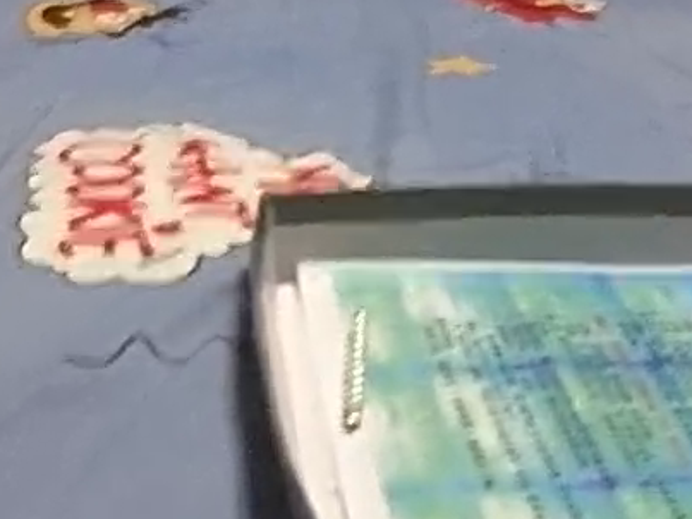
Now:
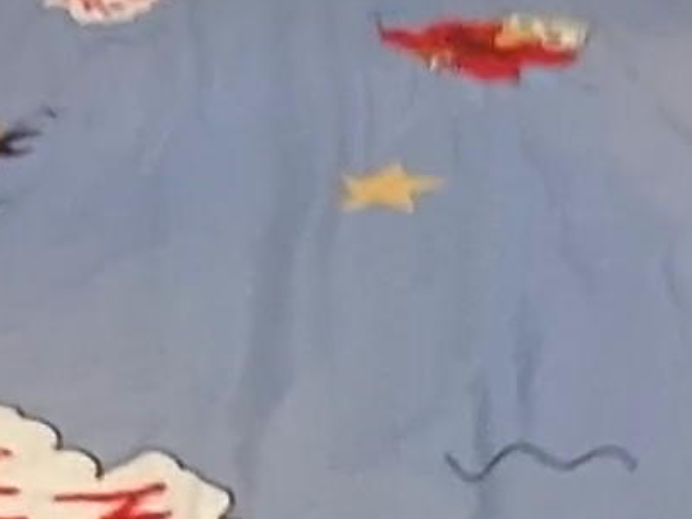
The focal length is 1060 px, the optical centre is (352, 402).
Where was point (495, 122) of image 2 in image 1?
[534, 43]
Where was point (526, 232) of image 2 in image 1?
[557, 94]
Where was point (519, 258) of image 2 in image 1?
[553, 104]
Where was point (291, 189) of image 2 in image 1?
[390, 57]
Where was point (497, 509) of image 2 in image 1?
hidden
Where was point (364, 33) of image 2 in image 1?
out of view
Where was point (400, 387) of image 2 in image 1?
[477, 147]
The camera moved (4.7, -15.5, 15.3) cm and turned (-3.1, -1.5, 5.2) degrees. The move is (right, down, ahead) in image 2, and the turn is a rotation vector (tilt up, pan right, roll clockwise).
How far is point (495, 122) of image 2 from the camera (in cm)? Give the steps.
In image 1: (534, 43)
Lens distortion: too large to triangulate
Depth: about 52.7 cm
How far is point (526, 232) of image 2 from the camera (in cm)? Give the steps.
In image 1: (557, 94)
Lens distortion: too large to triangulate
Depth: about 43.5 cm
